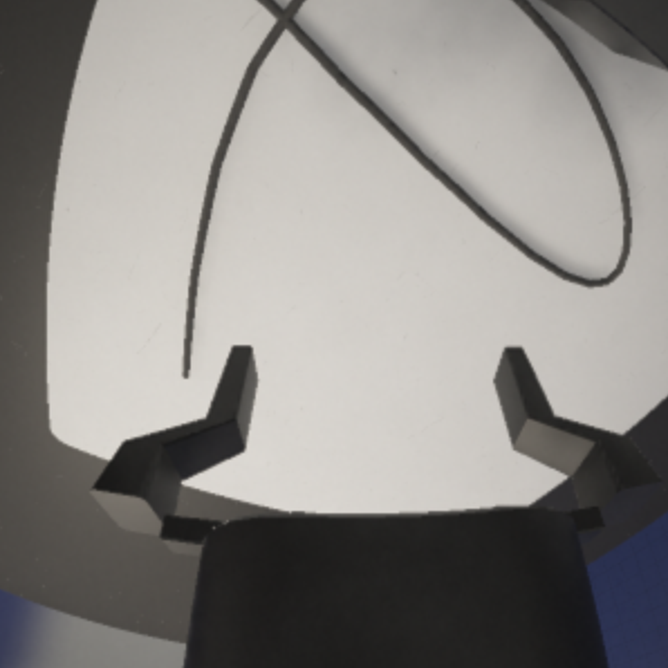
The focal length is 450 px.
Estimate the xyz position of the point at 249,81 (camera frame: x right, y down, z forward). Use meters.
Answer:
(-0.029, -0.084, 0.133)

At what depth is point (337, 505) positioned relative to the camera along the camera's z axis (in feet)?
1.10

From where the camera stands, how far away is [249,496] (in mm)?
325

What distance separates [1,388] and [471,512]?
314 mm

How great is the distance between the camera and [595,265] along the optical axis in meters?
0.19

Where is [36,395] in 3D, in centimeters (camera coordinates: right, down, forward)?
(-19.8, 4.5, 25.5)

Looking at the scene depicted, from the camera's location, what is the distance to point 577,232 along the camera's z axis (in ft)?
0.57

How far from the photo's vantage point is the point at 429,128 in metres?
0.15

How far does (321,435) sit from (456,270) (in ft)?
0.44

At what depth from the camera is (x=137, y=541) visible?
0.42 metres

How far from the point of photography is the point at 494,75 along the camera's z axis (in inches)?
5.23

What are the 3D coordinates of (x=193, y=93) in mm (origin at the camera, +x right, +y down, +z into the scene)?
(-50, -84, 138)

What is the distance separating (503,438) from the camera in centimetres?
27.7

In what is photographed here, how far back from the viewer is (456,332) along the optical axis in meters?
0.21

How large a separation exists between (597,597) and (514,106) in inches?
25.88
